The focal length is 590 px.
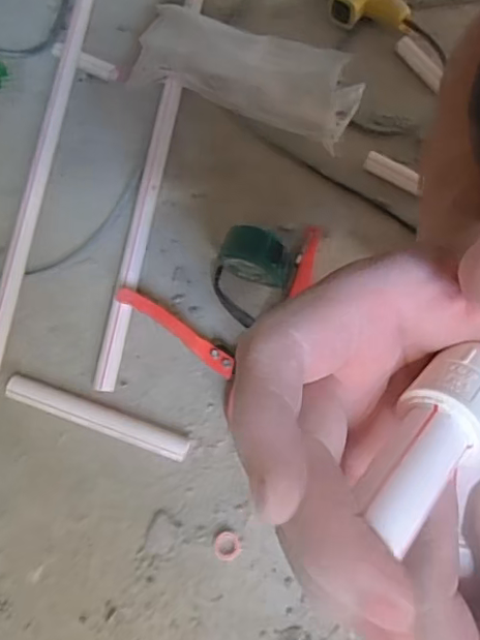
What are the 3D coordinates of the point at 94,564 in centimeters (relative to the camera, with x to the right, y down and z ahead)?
(-12.0, 19.6, 52.1)

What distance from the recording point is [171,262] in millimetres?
594

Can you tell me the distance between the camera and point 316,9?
0.686 metres

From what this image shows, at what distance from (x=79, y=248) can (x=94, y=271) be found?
30 millimetres

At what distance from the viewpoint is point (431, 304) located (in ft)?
0.632

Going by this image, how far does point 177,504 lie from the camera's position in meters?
0.531

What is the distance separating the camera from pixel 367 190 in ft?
1.965

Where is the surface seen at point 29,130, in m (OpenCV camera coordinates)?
(-0.245, -0.223, 0.665)

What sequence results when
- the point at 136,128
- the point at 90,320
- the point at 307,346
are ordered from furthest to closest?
1. the point at 136,128
2. the point at 90,320
3. the point at 307,346

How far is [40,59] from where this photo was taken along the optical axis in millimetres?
668

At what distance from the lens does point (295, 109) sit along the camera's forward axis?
0.611 m

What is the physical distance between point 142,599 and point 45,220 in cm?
36.0

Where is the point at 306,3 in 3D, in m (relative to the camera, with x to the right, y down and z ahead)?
(0.083, -0.394, 0.687)

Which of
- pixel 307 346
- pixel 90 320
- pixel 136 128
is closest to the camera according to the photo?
pixel 307 346

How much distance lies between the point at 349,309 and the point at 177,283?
42.1 centimetres

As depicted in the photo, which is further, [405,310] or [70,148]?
[70,148]

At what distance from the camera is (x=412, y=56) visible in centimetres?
64.3

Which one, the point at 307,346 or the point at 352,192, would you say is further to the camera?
the point at 352,192

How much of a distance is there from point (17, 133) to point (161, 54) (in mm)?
204

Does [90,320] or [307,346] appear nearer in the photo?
[307,346]

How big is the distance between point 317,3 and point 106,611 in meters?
0.677

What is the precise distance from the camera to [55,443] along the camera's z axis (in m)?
0.549

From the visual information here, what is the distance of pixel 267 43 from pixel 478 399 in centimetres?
53.3
